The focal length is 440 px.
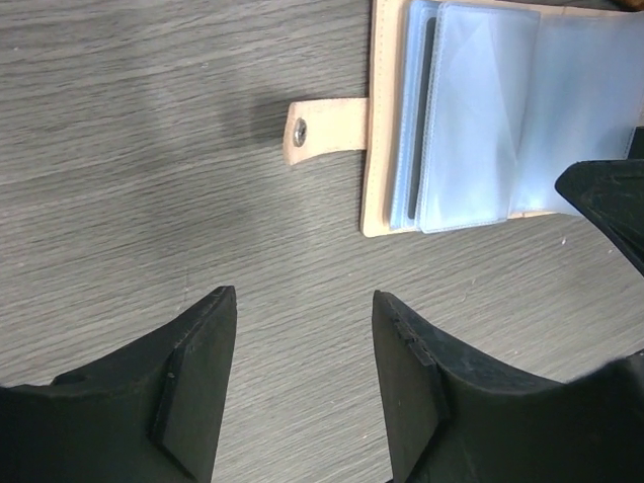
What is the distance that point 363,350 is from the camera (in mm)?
235

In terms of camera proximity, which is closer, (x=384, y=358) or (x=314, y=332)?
(x=384, y=358)

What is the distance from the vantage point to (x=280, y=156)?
0.590 ft

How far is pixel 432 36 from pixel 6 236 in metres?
0.177

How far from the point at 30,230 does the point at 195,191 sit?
5.9cm

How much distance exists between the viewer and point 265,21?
0.529 ft

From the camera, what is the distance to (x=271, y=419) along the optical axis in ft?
0.738

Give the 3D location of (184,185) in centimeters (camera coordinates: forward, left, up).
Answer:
(16.8, 5.3, 2.2)

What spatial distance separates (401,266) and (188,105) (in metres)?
0.129

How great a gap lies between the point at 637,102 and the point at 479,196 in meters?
0.094

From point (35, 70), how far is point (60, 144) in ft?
0.078

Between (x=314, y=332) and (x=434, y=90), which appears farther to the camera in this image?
(x=314, y=332)

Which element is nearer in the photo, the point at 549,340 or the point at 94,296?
the point at 94,296

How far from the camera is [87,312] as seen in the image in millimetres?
169

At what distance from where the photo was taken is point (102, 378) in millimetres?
72

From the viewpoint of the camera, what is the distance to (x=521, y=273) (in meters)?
0.267

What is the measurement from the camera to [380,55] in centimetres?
17.9

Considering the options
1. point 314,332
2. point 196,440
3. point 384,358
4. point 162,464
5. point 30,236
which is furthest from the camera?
point 314,332

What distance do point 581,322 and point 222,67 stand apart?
0.292 m

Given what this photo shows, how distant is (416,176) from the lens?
0.199 meters

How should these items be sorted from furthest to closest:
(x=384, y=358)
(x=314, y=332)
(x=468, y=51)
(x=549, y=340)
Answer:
1. (x=549, y=340)
2. (x=314, y=332)
3. (x=468, y=51)
4. (x=384, y=358)

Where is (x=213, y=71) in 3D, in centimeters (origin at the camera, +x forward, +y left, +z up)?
(15.9, 4.0, 6.2)

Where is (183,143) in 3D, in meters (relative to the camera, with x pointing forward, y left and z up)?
(0.163, 0.052, 0.037)
